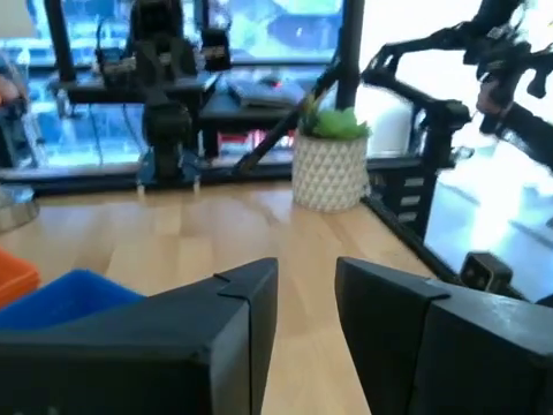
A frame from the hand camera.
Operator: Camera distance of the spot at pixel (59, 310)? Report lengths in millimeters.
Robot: 361 mm.
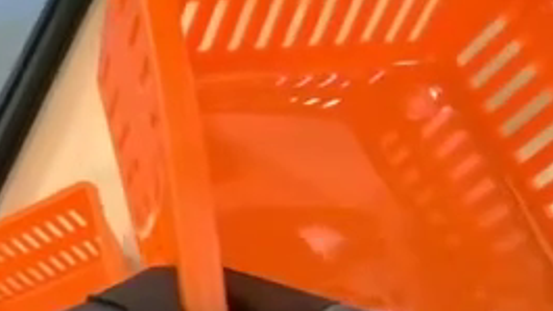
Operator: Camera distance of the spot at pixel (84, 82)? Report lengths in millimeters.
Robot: 422 mm.
